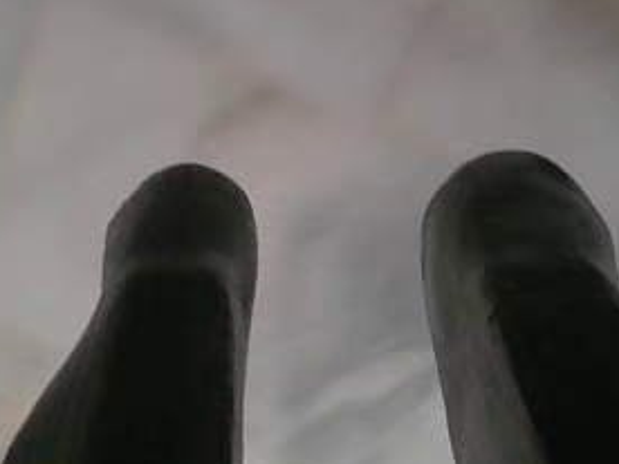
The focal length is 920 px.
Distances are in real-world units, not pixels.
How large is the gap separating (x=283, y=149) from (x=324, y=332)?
115 mm

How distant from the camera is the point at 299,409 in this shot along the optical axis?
1.883 ft

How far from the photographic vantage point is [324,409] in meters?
0.572

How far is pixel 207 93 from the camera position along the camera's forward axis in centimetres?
56.2

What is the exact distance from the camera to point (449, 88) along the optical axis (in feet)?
1.778

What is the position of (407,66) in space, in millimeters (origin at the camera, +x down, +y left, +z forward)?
(-100, -58, 544)

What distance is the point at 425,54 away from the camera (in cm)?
54.2

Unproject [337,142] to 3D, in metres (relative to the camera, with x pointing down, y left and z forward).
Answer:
(-0.055, -0.017, 0.555)

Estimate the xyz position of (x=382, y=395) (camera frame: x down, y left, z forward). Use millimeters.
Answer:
(98, -44, 566)

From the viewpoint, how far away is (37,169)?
0.582m

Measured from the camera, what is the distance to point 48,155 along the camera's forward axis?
581 millimetres

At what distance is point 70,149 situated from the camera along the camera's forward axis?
1.895ft

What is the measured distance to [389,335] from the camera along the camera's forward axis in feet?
1.845
